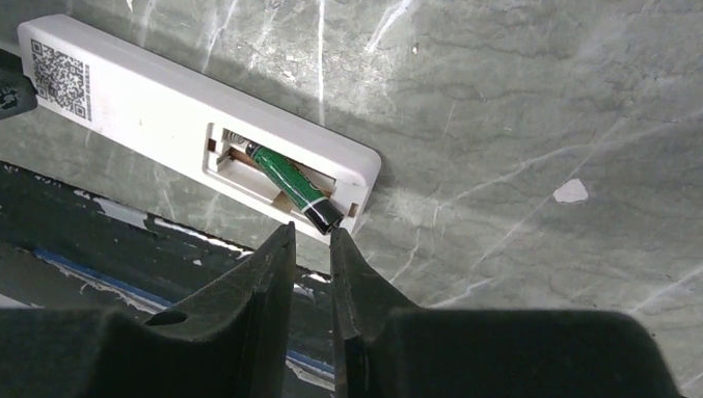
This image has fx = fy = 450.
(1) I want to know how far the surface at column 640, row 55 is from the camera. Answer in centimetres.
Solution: 12.4 cm.
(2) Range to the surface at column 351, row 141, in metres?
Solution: 0.163 m.
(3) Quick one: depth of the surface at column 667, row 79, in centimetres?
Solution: 12.5 cm.
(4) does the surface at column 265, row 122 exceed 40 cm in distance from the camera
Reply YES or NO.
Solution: NO.
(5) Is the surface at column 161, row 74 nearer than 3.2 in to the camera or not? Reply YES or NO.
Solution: NO.
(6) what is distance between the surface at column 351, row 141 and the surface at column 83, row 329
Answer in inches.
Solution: 5.3 in.
